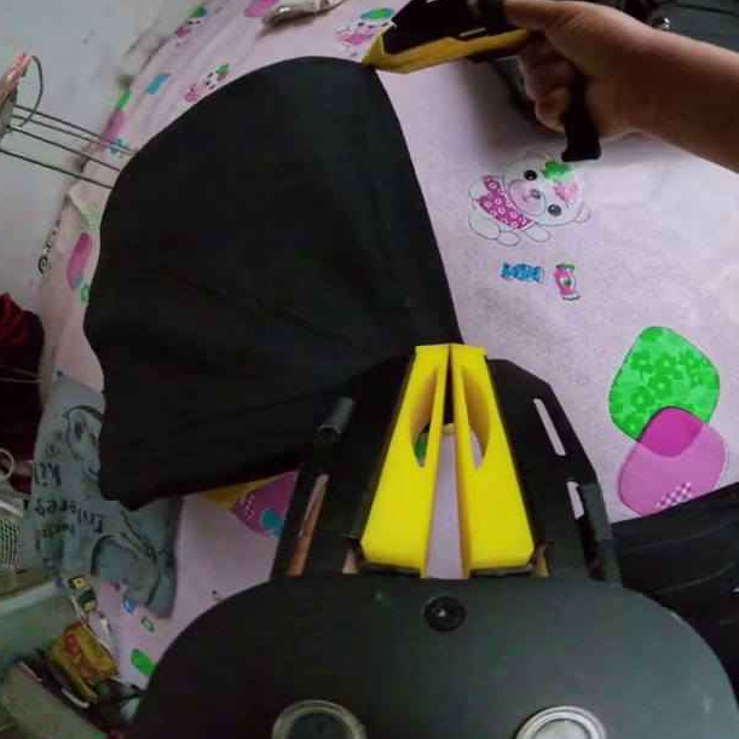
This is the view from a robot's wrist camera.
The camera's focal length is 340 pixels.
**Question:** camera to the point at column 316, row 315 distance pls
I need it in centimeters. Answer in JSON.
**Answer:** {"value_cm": 17.7}

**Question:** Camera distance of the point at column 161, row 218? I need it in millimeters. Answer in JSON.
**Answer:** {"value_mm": 208}

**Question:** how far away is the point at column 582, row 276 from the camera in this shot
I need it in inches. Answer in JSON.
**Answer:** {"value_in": 12.8}

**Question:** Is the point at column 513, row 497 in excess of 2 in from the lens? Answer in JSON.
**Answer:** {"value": true}

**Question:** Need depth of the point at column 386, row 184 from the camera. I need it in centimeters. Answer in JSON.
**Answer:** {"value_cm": 18.3}

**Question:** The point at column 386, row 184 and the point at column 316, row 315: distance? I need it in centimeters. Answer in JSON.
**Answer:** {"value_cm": 8.8}

